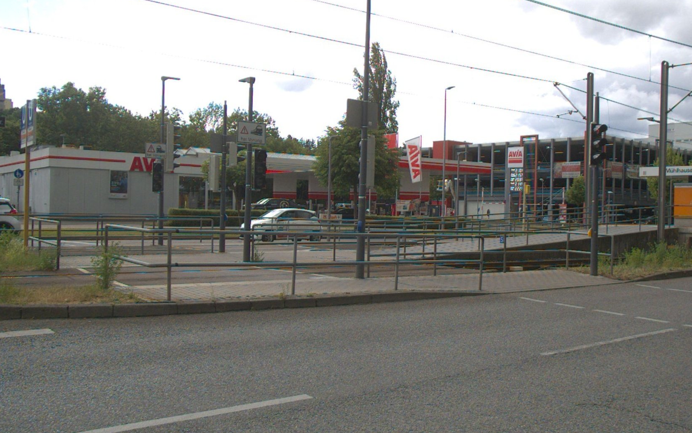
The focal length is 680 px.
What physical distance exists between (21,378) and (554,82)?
1139 inches

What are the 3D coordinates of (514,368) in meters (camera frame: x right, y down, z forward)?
(1.65, 1.41, 6.56)

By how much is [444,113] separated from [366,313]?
40634mm

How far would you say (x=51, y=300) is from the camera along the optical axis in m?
8.76

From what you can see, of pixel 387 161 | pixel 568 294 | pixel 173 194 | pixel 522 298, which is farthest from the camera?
pixel 173 194

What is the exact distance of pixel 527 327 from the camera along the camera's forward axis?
8.73 m

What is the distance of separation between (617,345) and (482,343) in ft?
5.19

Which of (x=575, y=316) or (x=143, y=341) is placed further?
(x=575, y=316)

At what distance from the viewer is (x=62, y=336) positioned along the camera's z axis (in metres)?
7.32

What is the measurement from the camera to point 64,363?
6.30 m

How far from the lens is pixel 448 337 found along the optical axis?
26.1 ft

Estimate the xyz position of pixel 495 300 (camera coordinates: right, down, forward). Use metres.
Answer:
(2.47, 1.32, 11.15)

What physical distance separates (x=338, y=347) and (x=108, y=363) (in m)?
2.31

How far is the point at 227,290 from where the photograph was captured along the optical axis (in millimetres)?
10328

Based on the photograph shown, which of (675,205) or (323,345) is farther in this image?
(675,205)

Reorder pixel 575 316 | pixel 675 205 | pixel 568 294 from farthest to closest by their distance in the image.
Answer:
pixel 675 205 > pixel 568 294 > pixel 575 316

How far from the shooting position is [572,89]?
2953cm

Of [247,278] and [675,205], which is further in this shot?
[675,205]

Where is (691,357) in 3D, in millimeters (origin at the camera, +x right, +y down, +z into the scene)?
(3758, 1455, 7273)

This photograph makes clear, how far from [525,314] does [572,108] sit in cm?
2183

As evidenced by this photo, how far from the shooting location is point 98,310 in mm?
8283

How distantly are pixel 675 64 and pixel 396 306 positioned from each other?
851 inches

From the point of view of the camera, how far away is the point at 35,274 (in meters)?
12.8
